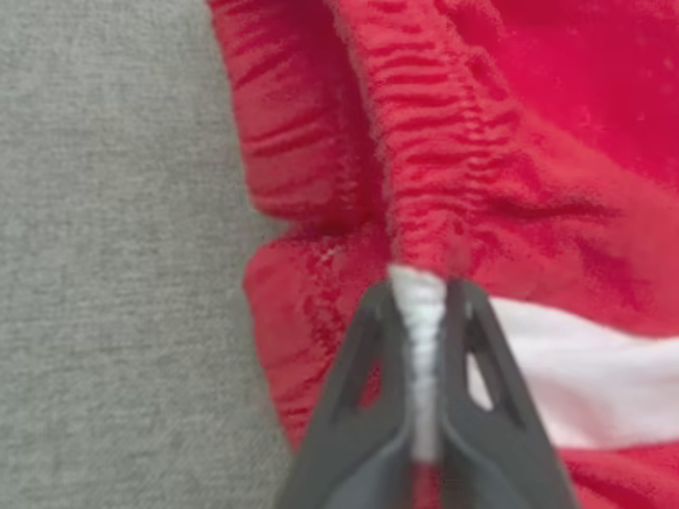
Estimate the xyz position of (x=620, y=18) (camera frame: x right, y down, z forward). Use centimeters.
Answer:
(5.0, -4.2, 13.8)

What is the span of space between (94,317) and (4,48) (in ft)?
0.249

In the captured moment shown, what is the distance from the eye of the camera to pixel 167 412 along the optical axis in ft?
0.453

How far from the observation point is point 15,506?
0.128m

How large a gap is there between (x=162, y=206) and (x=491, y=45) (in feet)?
0.234

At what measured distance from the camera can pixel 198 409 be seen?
13.9cm

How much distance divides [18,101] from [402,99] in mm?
102

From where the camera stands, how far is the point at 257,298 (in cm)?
14.1

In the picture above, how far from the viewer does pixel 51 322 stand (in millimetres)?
146

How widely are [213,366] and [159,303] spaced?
0.65 inches

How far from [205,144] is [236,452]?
0.069 meters

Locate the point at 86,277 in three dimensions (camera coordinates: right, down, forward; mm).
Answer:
(-45, 4, 152)

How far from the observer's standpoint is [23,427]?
0.135 metres

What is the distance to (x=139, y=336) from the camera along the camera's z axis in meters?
0.146

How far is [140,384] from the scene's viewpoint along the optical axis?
5.54 inches

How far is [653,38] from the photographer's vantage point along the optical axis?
0.139m

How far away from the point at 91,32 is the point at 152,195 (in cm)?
5.3

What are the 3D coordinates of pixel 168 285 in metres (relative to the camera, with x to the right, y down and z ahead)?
(-0.031, 0.006, 0.153)
